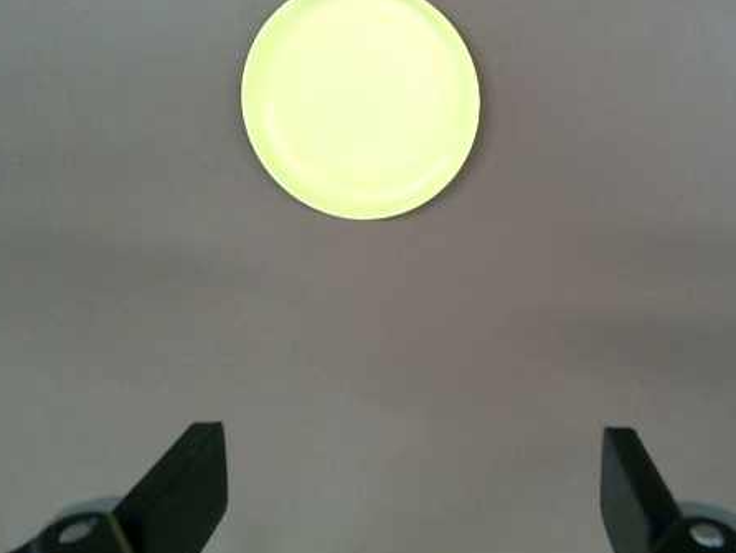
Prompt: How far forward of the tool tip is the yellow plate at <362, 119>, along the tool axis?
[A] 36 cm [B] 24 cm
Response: [A]

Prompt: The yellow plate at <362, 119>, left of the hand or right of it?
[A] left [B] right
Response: [A]

